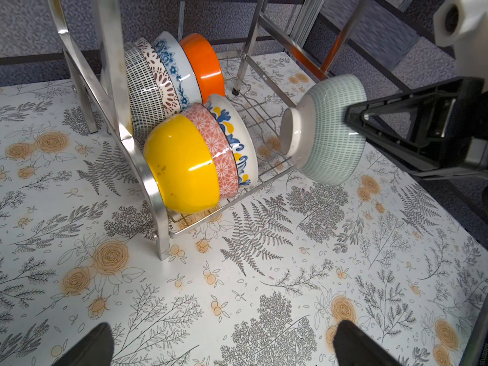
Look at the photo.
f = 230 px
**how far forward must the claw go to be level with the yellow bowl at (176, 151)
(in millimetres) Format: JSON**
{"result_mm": 159}

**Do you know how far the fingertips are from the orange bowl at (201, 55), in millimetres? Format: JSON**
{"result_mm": 307}

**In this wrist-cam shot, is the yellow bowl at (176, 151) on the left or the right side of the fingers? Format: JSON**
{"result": "left"}

